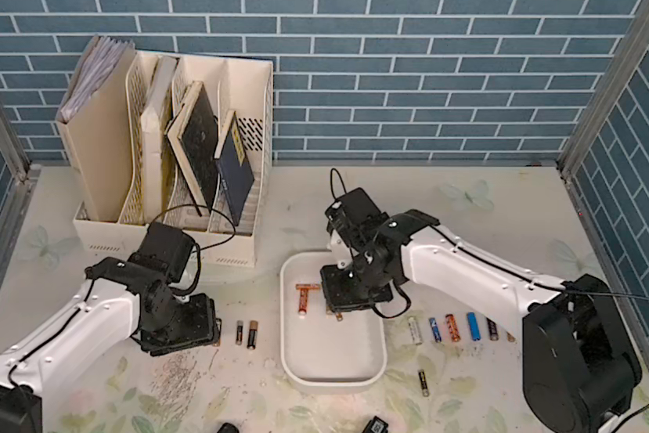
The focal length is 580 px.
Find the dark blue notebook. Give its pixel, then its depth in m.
(236, 181), 1.044 m
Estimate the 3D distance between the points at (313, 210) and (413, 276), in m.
0.50
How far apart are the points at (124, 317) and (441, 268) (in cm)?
34.4
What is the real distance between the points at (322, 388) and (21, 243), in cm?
63.8
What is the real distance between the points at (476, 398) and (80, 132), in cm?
74.3
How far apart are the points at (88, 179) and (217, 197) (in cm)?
23.5
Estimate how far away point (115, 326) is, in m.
0.59
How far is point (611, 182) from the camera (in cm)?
113.6
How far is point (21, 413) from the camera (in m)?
0.44
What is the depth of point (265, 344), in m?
0.97
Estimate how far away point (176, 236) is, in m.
0.72
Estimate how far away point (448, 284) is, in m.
0.62
